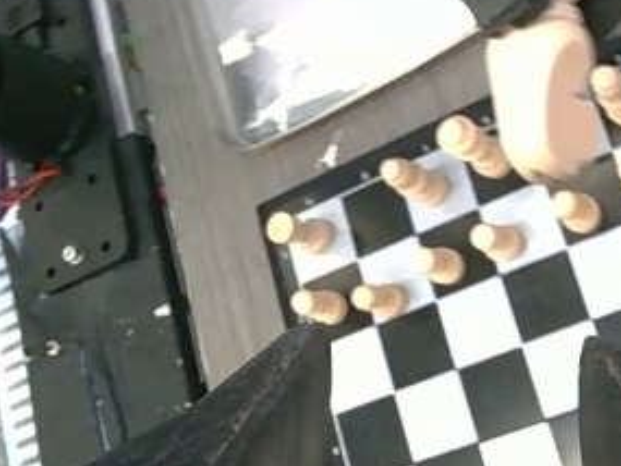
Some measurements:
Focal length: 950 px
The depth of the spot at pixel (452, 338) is 403 millimeters.
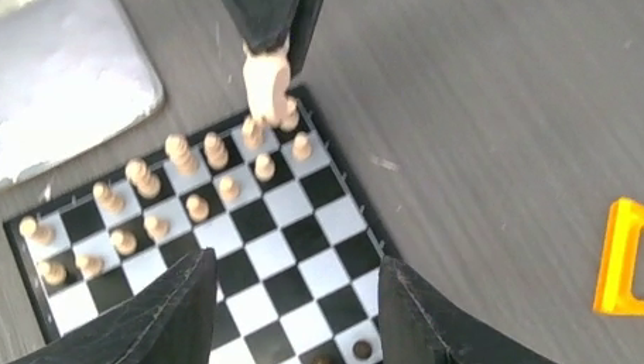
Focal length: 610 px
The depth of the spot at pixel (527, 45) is 570 millimeters.
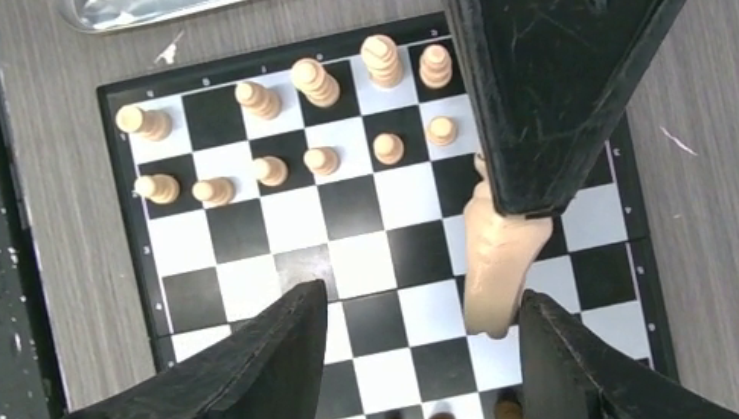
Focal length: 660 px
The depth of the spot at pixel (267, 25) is 384 millimeters.
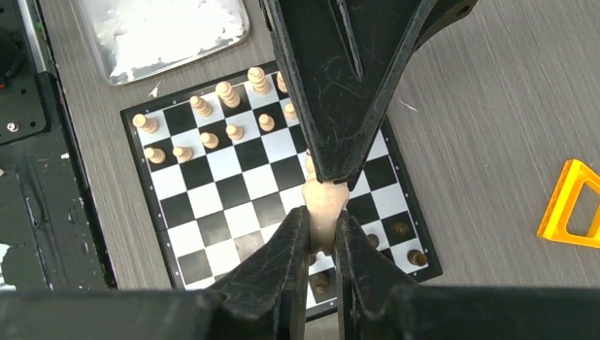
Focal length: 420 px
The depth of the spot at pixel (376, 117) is 143 millimeters.
